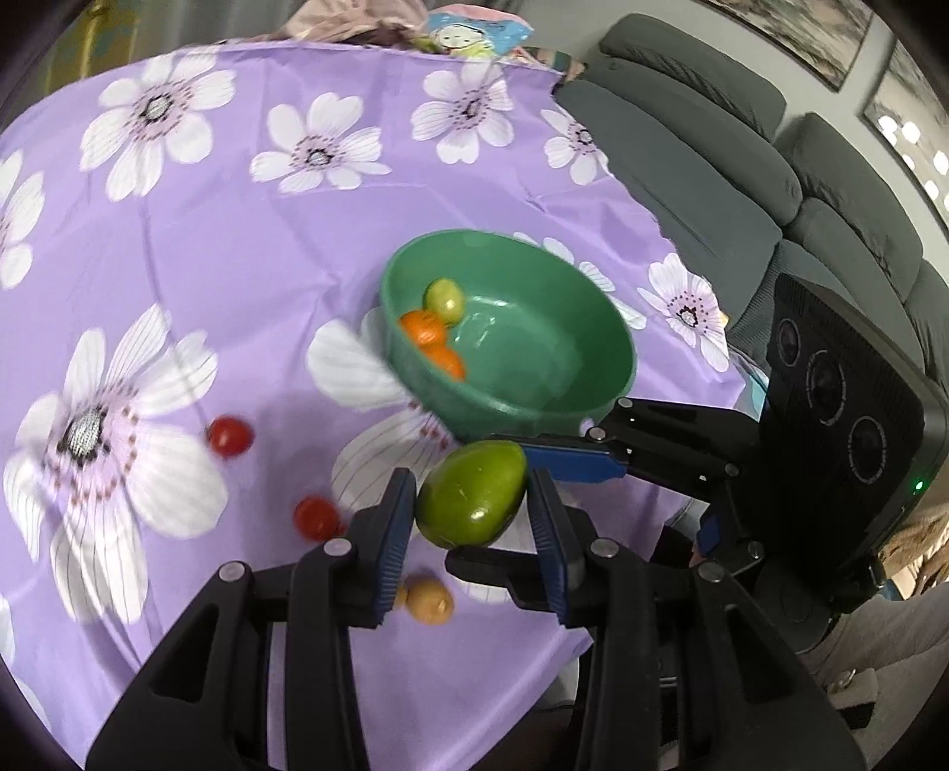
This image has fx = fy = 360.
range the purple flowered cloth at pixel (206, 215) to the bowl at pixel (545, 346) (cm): 42.9
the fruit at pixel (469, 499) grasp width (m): 0.034
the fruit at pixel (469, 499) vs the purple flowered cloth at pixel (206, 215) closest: fruit
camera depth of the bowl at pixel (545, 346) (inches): 14.1
